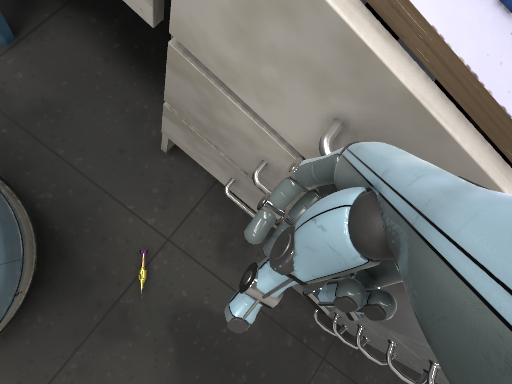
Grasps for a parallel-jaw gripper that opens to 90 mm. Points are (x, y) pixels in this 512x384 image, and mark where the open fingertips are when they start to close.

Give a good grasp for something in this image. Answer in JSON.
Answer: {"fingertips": [[133, 273], [150, 273]]}

